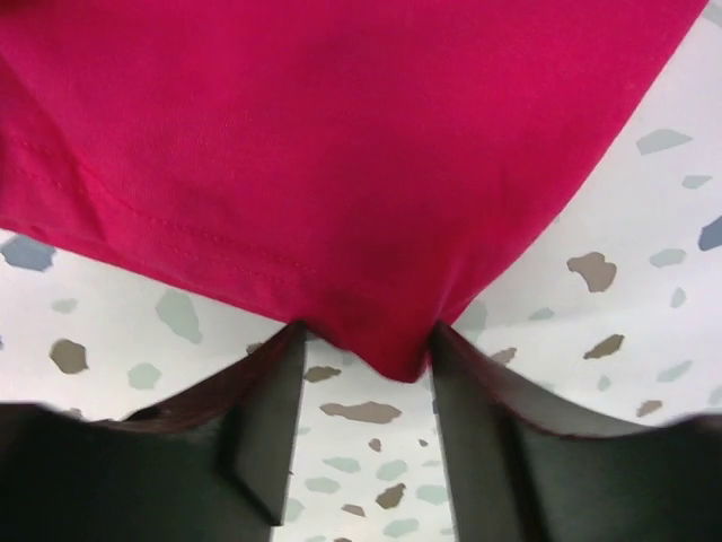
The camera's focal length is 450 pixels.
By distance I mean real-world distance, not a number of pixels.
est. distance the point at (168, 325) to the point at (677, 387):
19.5cm
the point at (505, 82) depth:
10.9cm
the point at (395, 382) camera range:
16.6cm
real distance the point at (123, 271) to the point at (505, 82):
12.1cm
